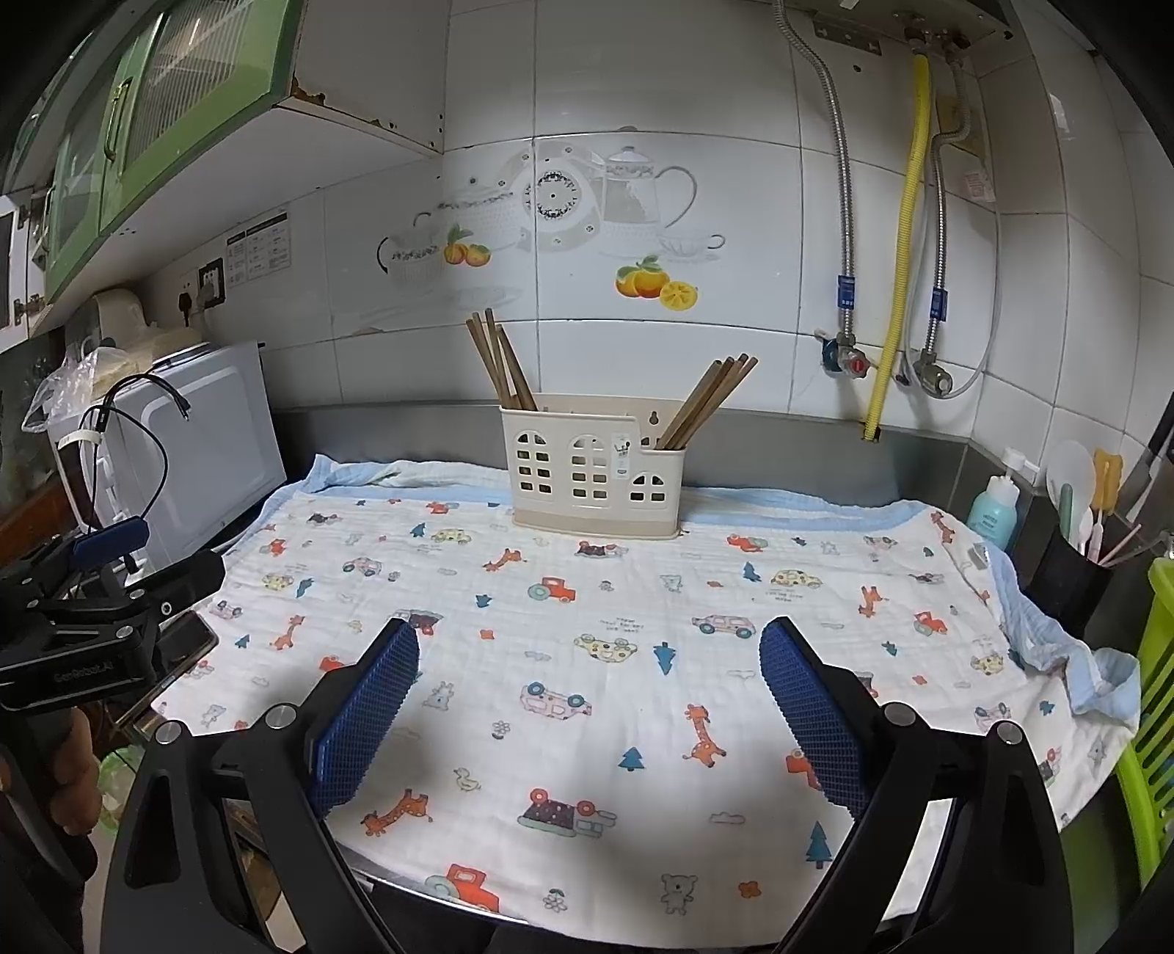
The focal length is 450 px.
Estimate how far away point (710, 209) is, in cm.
44.5
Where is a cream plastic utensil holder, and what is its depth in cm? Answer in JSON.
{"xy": [588, 472], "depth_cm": 47.1}
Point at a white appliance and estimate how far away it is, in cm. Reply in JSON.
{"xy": [221, 455], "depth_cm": 48.2}
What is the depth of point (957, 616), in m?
0.34
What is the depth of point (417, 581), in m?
0.43
